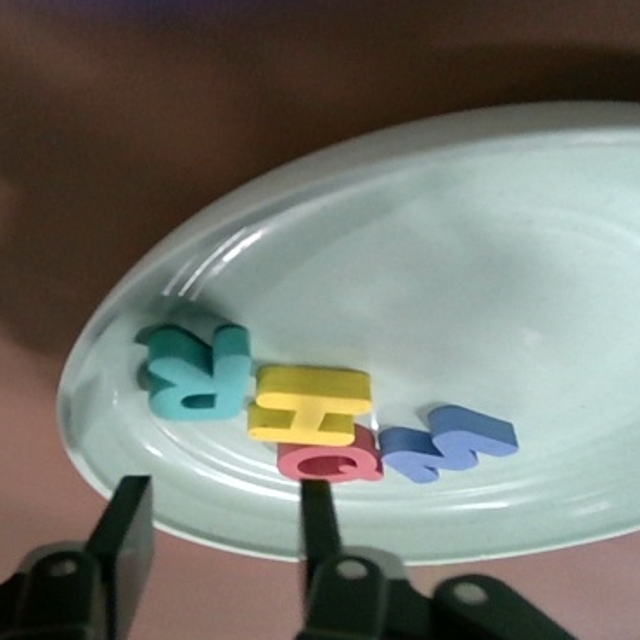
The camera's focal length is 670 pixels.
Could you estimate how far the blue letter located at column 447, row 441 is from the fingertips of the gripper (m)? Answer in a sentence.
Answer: Right now, the blue letter located at column 447, row 441 is 0.078 m from the gripper tips.
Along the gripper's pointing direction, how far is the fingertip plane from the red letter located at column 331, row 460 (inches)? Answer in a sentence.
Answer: The remaining forward travel before the fingers are even with the red letter located at column 331, row 460 is 2.0 in.
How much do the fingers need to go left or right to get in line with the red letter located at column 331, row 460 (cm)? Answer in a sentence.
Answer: To be in line with the red letter located at column 331, row 460, the fingertips should slide 3.1 cm to the right.
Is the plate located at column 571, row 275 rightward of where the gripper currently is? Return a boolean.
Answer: true
